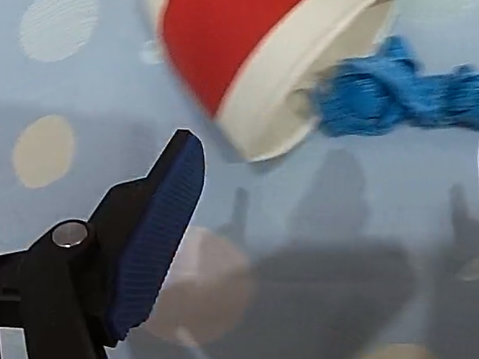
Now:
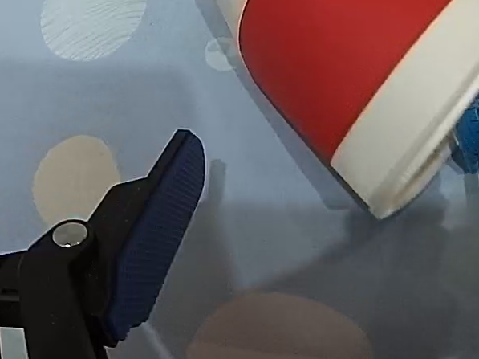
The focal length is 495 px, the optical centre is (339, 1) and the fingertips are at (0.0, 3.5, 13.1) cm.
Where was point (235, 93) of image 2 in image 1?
[162, 81]
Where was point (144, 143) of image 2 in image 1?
[97, 122]
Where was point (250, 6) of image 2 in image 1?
[166, 15]
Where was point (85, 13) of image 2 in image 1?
[52, 25]
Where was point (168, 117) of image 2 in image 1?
[115, 101]
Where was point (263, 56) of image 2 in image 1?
[175, 51]
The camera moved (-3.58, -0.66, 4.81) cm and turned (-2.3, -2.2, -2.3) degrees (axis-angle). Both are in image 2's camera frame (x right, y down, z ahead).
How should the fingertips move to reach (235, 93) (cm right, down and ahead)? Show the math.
Same point in image 1: (162, 81)
Lens distortion: too large to triangulate
Depth by eye: about 15.3 cm
Right of the camera = (x - centre x) * depth / focal length = (235 - 339) * 15.3 / 495 = -3.2 cm
Down from the camera = (y - centre y) * depth / focal length = (93 - 1) * 15.3 / 495 = 2.8 cm
Offset = (right, down, depth) - fingertips = (-3.2, 2.8, 15.3) - (0.0, 3.5, 13.1) = (-3.2, -0.7, 2.2) cm
Would the fingertips close on that exact spot? no
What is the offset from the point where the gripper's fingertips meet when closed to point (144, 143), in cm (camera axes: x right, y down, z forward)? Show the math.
Same point in image 1: (97, 122)
Lens distortion: large, but it has little effect on this depth
Without the rotation = (97, 122) rotated by (2.3, 2.2, 2.3) degrees = (118, 90)
Disparity in y = 90 - 143 = -53 px
Pixels from centre = 90 - 1 = 89 px
Depth = (focal length * move down - pixels from centre * move ahead) / disparity = (495 * (-0.66) - 89 * 4.81) / (-53) = (-326.7 - 428.09) / (-53) = -754.79 / (-53) = 14.2 cm
Right of the camera: about -6.1 cm
Down from the camera: about 4.4 cm
Offset = (right, down, depth) - fingertips = (-6.1, 4.4, 14.2) - (0.0, 3.5, 13.1) = (-6.1, 0.9, 1.1) cm
Would the fingertips close on that exact spot? no
